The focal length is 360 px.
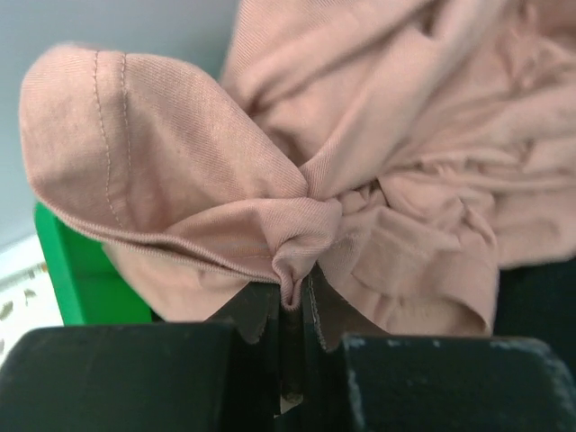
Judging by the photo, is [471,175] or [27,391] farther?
[471,175]

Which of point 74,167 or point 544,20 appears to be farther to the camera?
point 544,20

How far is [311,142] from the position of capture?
0.427 feet

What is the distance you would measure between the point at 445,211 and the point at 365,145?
0.049 m

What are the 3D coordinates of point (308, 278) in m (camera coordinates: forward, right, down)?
(0.113, 0.004, 0.018)

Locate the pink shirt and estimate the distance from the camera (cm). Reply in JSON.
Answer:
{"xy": [378, 127], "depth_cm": 13.2}

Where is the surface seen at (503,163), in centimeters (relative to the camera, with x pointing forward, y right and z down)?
(15.5, 9.2, -2.6)

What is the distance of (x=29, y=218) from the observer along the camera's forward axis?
0.696ft

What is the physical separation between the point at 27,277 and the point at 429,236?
24.8 centimetres

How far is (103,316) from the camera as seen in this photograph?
6.50 inches

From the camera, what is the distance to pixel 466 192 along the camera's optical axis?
15.6 cm

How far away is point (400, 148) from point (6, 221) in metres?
0.225

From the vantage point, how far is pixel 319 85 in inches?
5.10

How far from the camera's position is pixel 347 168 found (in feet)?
0.440

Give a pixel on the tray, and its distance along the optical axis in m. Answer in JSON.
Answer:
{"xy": [63, 279], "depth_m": 0.160}

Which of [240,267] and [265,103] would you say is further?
[265,103]

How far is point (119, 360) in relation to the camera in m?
0.032

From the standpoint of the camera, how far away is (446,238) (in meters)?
0.148

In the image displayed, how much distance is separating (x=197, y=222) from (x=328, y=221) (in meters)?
0.043
